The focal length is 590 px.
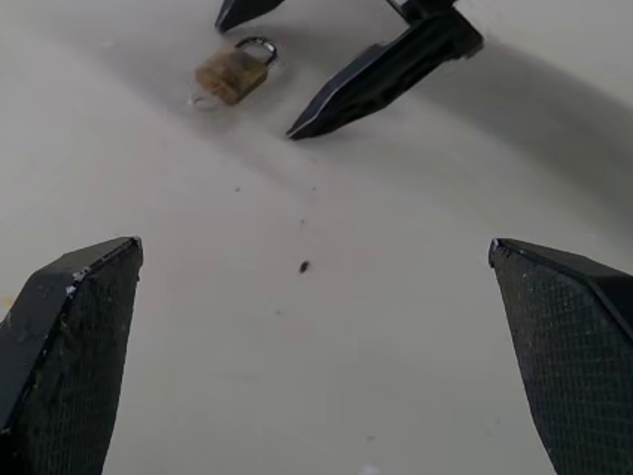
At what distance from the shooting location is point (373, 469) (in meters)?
0.153

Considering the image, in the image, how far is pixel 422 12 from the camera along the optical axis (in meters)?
0.227

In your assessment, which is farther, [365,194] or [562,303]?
[365,194]

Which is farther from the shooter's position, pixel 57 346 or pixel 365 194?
pixel 365 194

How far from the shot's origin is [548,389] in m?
0.087

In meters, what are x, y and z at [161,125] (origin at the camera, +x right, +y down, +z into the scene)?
(-0.063, -0.045, 0.232)

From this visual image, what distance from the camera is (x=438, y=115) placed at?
0.864ft

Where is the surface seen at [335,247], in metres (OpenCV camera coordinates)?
(0.007, 0.004, 0.213)

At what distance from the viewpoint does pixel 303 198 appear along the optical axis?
0.736 ft

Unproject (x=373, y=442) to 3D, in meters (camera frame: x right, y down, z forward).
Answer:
(0.015, 0.054, 0.158)

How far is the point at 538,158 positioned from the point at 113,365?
0.221 meters

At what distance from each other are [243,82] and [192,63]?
0.083 feet

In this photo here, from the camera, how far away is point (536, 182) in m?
0.249

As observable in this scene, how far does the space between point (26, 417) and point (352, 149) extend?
198 mm

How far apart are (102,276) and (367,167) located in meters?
0.172

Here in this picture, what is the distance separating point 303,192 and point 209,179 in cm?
3.6

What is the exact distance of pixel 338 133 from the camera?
247mm

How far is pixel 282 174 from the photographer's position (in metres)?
0.229

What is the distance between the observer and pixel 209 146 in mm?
231

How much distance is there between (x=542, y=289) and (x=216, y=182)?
0.153 metres
